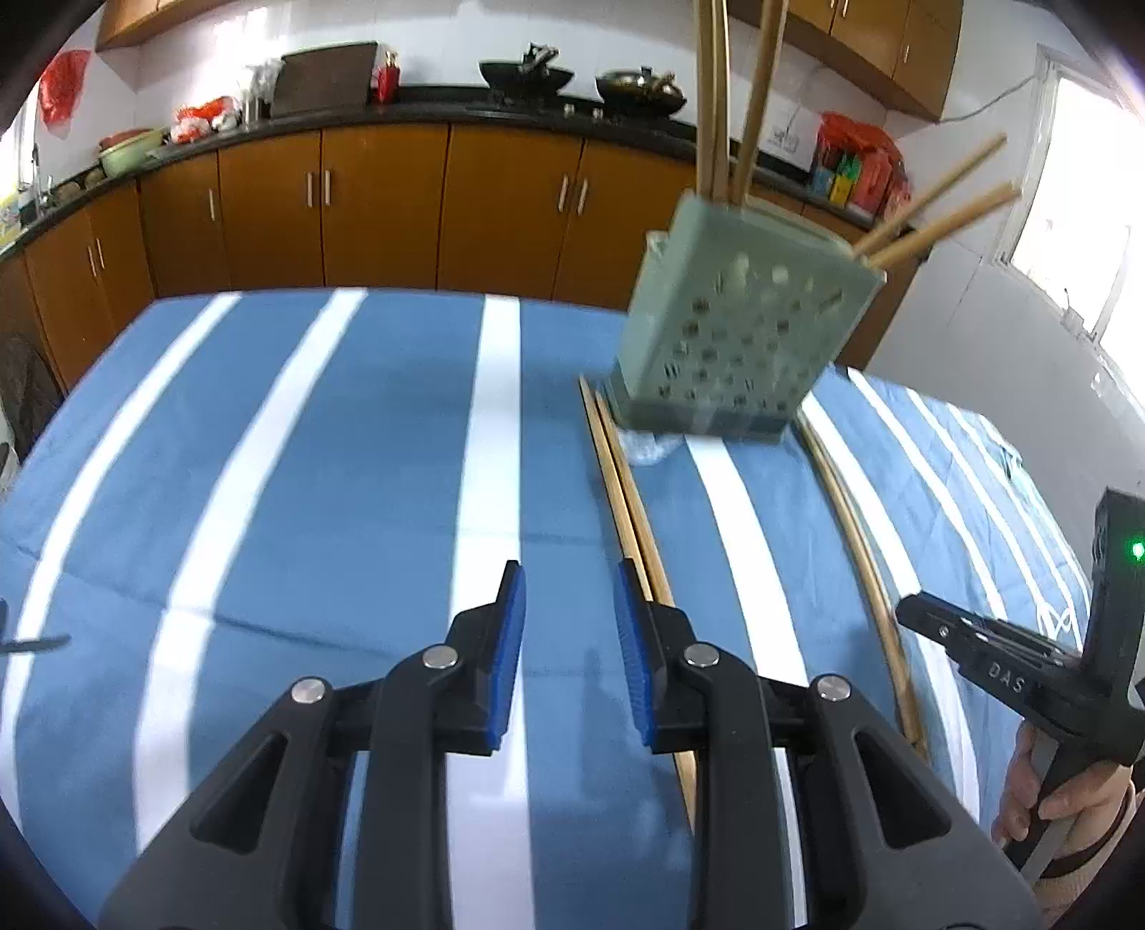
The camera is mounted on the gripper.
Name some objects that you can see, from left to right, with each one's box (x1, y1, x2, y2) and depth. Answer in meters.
- wooden chopstick: [579, 377, 697, 830], 0.204 m
- green plastic basket: [606, 192, 886, 441], 0.208 m
- red plastic bag: [882, 166, 911, 217], 1.182 m

